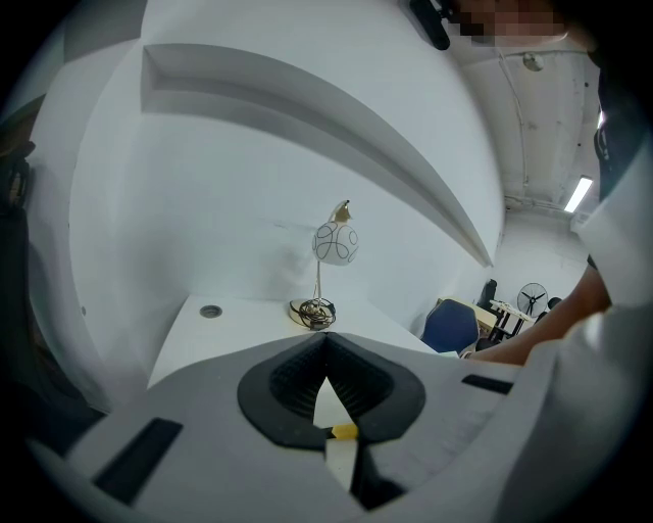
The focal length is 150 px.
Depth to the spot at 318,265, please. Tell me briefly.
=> Measured from the camera, the spot at 318,265 is 0.548 metres away.
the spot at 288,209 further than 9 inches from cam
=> yes
